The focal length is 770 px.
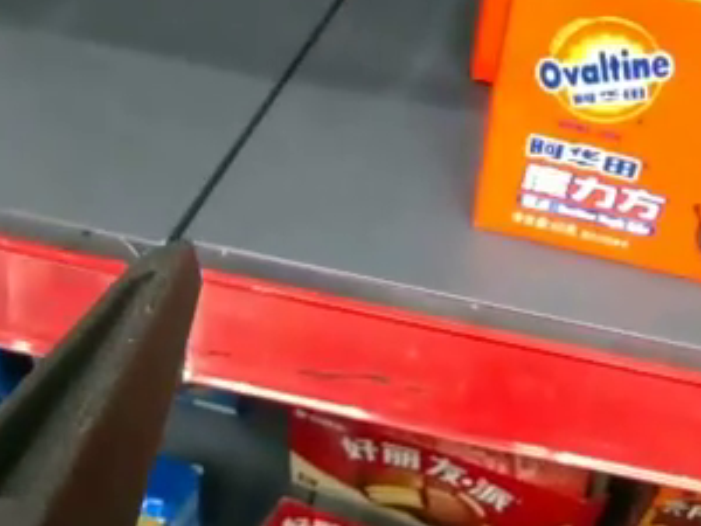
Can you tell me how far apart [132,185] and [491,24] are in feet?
0.58

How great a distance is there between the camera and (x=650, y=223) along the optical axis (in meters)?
0.26

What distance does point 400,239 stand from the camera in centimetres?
28.4

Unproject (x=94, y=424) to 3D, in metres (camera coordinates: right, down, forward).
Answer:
(-0.028, 0.018, 0.088)

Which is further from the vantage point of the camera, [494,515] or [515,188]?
[494,515]

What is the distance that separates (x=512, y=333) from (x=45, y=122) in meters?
0.21

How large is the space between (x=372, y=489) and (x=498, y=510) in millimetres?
113

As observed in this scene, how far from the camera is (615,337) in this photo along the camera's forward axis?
9.89 inches

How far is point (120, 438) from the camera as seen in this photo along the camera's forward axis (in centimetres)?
9.4

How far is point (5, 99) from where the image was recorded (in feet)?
1.14

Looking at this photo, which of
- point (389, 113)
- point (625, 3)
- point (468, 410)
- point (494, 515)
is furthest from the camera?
point (494, 515)

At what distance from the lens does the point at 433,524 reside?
25.40 inches

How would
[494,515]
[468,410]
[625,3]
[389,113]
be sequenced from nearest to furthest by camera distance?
[625,3]
[468,410]
[389,113]
[494,515]

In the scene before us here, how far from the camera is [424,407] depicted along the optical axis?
0.862 ft

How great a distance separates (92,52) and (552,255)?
0.24m

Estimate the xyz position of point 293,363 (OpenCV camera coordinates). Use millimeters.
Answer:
(-19, 36, 272)

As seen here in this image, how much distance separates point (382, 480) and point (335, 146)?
1.273 feet

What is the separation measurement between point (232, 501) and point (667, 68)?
22.40 inches

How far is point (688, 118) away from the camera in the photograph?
9.14 inches

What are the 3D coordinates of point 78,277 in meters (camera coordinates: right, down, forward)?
(-0.095, 0.005, 0.285)

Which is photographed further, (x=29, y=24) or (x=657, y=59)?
(x=29, y=24)

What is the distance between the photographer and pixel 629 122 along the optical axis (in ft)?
0.79

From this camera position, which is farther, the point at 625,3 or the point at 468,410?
the point at 468,410
